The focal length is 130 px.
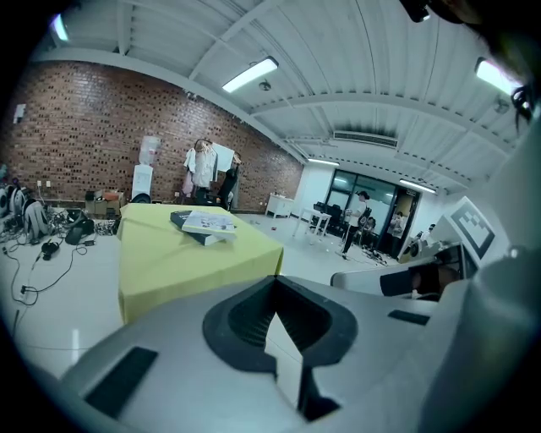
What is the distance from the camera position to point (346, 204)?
4.562 m

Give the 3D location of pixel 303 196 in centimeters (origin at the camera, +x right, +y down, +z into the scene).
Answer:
(131.5, -76.7, 536.1)

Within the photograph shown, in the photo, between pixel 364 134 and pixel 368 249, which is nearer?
pixel 364 134

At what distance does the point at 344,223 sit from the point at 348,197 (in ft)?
3.418

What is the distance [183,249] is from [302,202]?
531.0cm

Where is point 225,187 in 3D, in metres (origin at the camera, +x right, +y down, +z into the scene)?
(-0.852, -0.490, 2.194)

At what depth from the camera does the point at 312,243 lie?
2.867 m

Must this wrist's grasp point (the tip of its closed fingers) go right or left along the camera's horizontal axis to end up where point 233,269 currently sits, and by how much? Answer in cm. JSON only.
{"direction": "left", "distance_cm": 12.6}

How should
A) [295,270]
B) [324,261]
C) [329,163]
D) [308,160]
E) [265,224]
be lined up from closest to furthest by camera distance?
[295,270] → [324,261] → [265,224] → [329,163] → [308,160]

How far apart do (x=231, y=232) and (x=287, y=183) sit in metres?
4.748

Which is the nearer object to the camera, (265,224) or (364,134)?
(364,134)

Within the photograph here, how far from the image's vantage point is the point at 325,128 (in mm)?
2716

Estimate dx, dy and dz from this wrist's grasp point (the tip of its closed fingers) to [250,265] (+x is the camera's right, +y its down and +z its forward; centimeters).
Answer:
(-8.5, 12.8, 31.5)

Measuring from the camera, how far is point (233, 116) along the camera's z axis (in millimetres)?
2516

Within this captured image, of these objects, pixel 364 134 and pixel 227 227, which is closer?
pixel 227 227

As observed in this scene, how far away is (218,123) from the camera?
2330mm

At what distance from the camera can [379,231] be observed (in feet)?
12.555

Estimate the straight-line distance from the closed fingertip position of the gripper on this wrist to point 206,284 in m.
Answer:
0.285

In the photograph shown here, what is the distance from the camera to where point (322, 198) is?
16.164 feet

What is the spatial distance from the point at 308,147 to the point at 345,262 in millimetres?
3905

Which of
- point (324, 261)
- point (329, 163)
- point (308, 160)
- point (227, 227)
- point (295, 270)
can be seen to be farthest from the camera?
point (308, 160)

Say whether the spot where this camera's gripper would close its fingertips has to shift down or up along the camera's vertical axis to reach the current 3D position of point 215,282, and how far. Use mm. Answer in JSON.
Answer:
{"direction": "down", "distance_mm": 134}

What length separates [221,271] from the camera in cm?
32.4

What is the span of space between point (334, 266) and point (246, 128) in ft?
12.308

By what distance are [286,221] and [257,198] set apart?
1281 millimetres

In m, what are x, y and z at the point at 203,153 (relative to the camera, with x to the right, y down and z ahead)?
(-1.261, -1.112, 2.026)

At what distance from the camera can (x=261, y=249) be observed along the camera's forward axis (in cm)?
51.5
